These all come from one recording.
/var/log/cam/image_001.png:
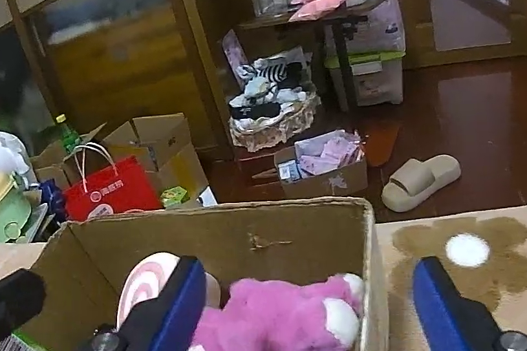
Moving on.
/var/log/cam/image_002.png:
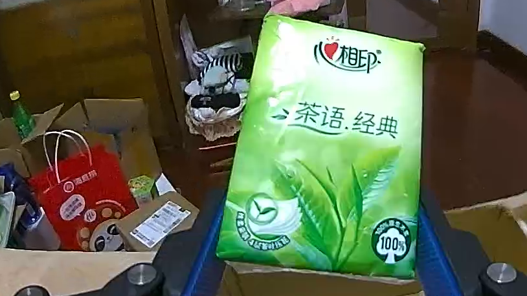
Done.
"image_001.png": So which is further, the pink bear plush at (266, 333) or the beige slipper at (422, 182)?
beige slipper
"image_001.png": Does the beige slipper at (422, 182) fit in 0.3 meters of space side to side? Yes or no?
Yes.
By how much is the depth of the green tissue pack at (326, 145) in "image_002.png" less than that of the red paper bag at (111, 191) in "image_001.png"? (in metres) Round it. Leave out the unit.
0.81
